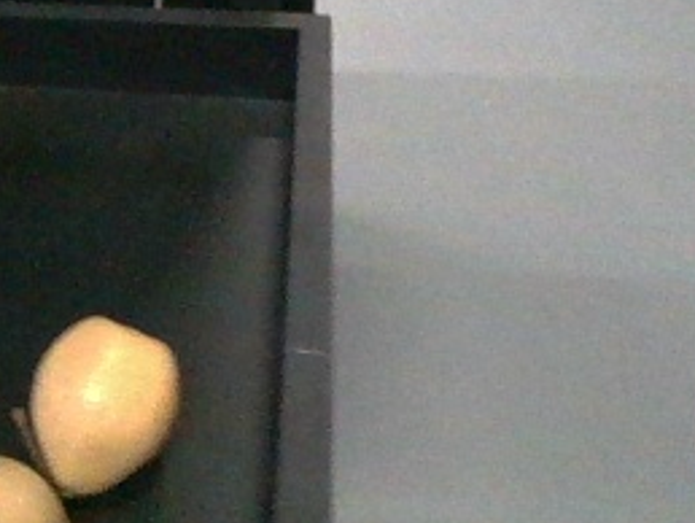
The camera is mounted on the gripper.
Question: What is the distance between the camera and the spot at [122, 381]? I need it in metres. No need to be exact.
Answer: Roughly 0.56 metres.

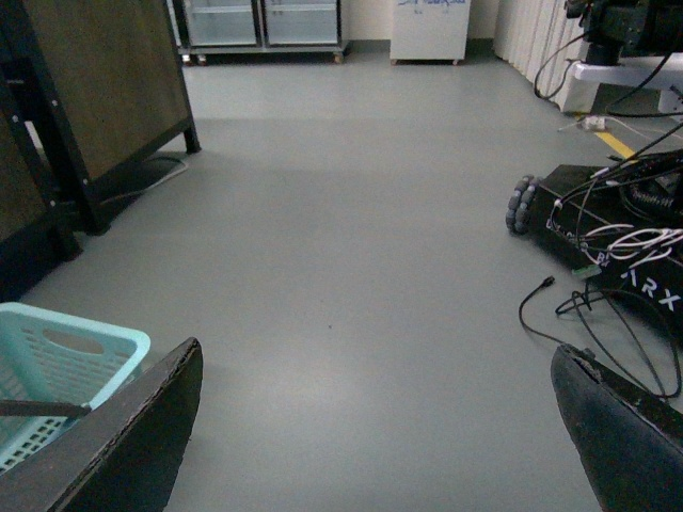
Question: What is the distance between the camera and the spot at [509, 328]? I need it in metres. No need to be exact.
Answer: Roughly 0.84 metres.

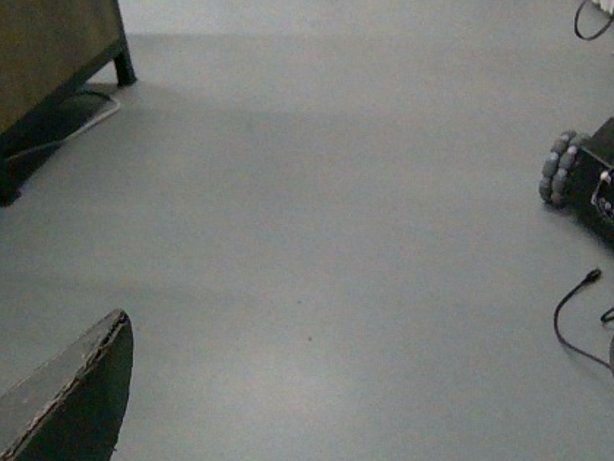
Question: What is the distance between the camera and the spot at [266, 390]? I need it in metres. No need to be exact.
Answer: Roughly 0.80 metres.

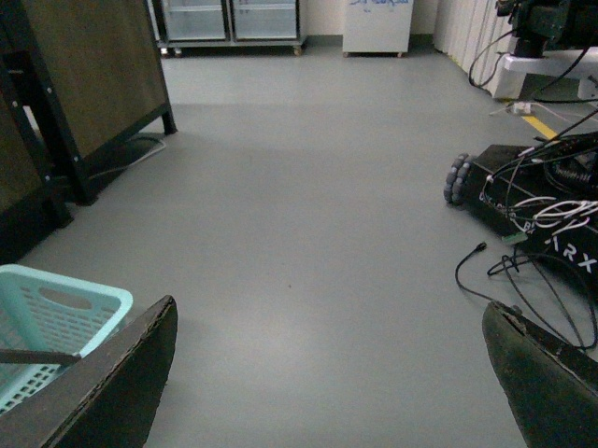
Question: What is the distance between the camera and the spot at [144, 367]? I need it in metres. No need to be exact.
Answer: Roughly 0.08 metres.

